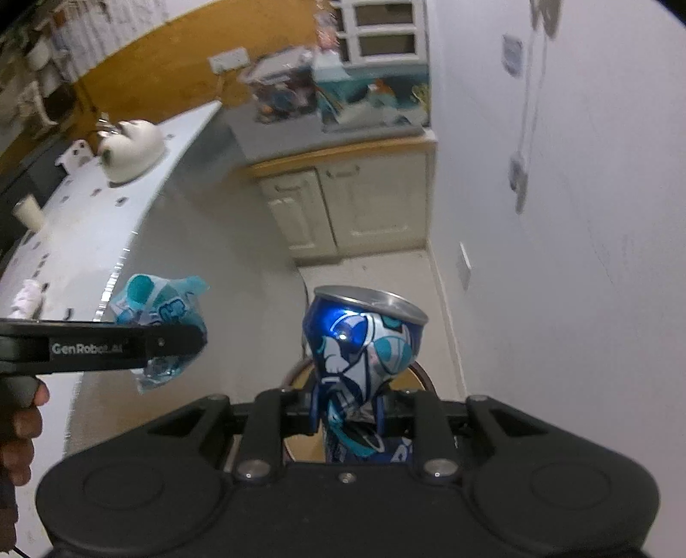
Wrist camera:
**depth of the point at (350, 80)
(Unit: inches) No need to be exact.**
about 29 inches

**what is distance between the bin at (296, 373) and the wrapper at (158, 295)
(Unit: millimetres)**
about 341 millimetres

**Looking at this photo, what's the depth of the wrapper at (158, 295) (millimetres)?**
about 178 millimetres

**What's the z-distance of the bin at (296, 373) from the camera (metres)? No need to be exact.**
about 0.49 metres

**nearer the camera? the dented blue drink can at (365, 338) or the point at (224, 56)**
the dented blue drink can at (365, 338)

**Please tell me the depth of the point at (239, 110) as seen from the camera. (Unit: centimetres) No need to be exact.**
about 116 centimetres

